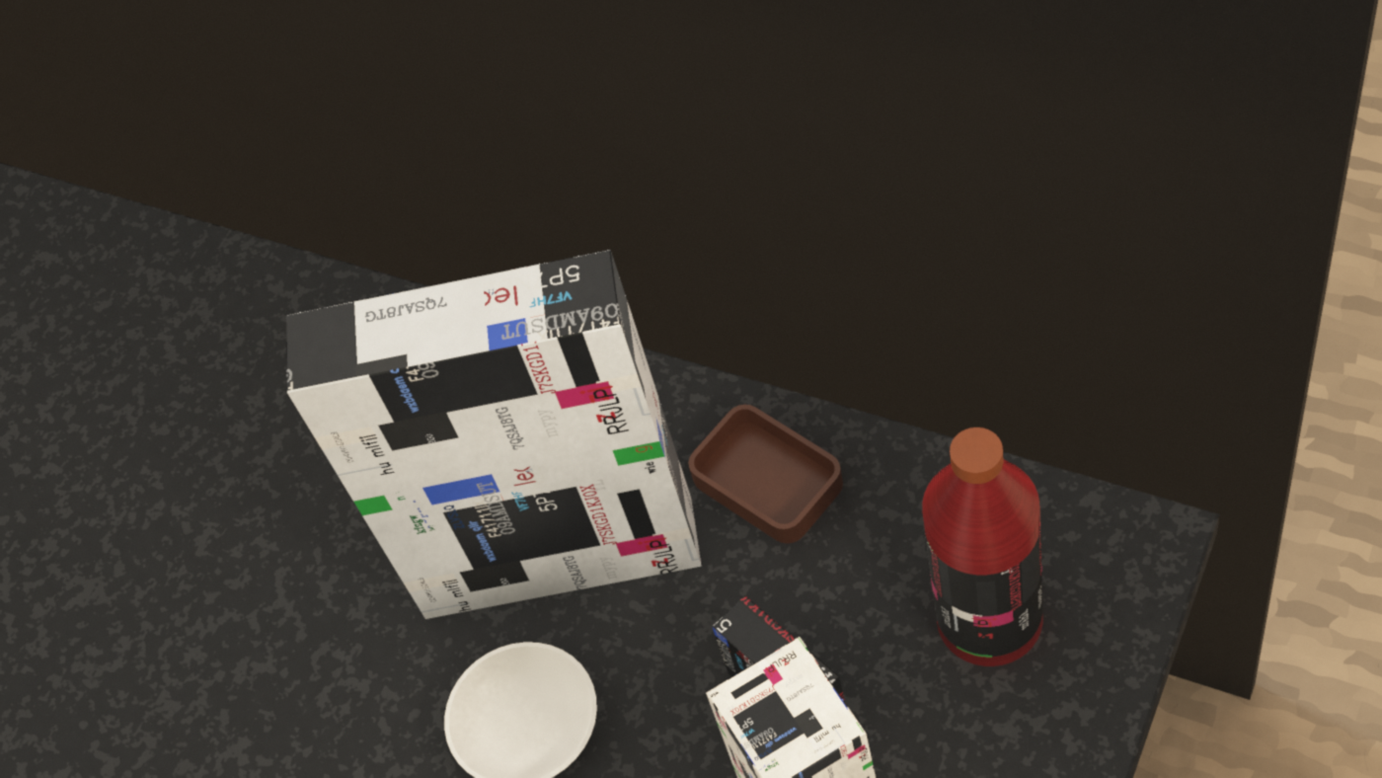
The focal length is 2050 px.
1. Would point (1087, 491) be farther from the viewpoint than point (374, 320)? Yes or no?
yes
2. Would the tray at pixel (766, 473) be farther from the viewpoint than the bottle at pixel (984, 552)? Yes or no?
yes
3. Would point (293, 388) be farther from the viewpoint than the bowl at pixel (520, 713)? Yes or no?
no
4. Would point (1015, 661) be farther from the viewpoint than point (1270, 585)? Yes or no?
no
